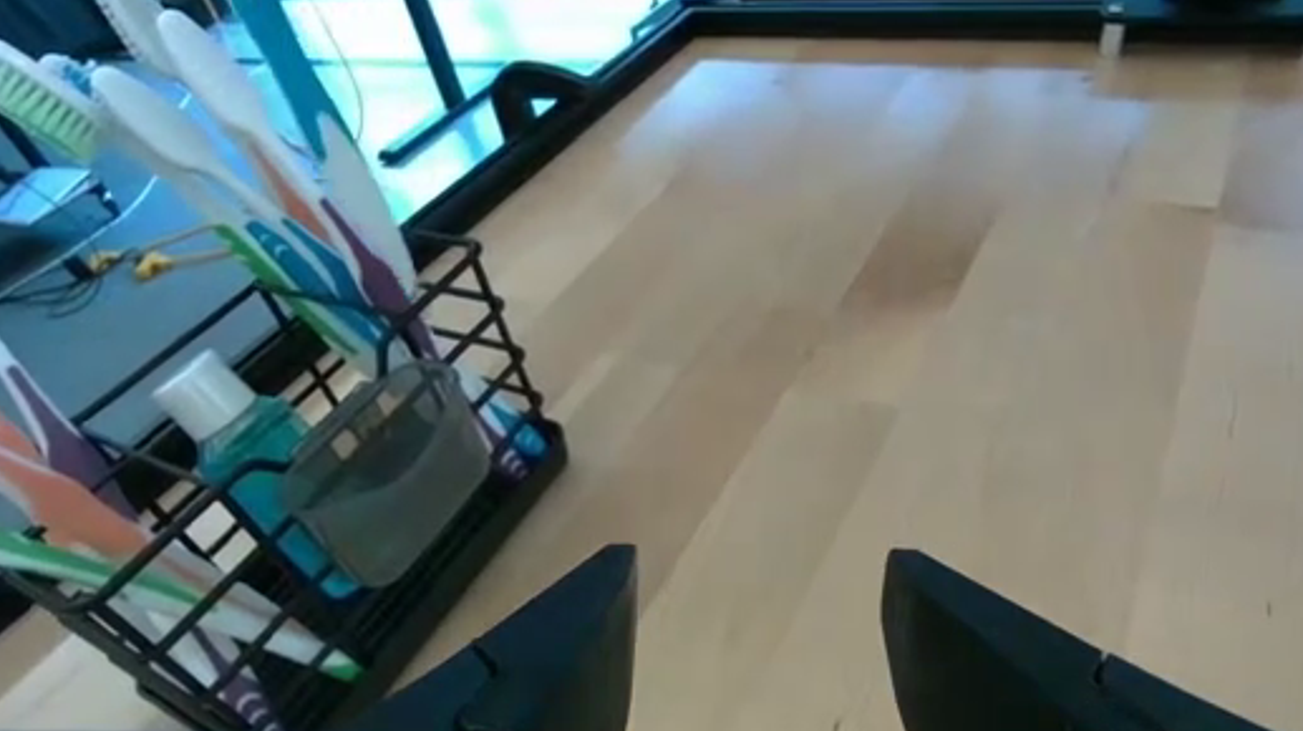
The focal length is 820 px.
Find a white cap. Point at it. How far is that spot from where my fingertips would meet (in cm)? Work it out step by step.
Where the fingertips would meet: pixel (758, 581), depth: about 11.0 cm
White cap: pixel (202, 397), depth: about 25.1 cm
Forward = object depth - fingertip depth = 25.1 - 11.0 = 14.1 cm
Right of the fingertips: about -15.9 cm
Down from the fingertips: about -3.2 cm
Total distance = sqrt(forward^2 + right^2 + down^2) = sqrt(14.1^2 + (-15.9)^2 + (-3.2)^2) = 21.5 cm
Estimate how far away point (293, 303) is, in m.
0.28
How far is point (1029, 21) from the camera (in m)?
0.54
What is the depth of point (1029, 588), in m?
0.26
